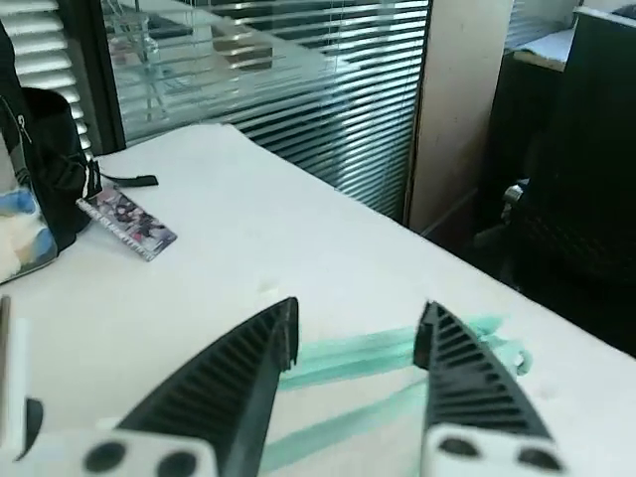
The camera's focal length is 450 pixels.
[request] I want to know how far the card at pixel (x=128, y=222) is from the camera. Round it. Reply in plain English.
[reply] Maybe 0.49 metres.
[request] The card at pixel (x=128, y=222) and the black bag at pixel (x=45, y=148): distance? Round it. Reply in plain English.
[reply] 0.11 metres or so.
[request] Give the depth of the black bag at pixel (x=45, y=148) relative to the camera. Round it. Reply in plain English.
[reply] Depth: 0.43 metres.
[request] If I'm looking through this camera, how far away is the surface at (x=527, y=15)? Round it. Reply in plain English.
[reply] It's 1.33 metres away.
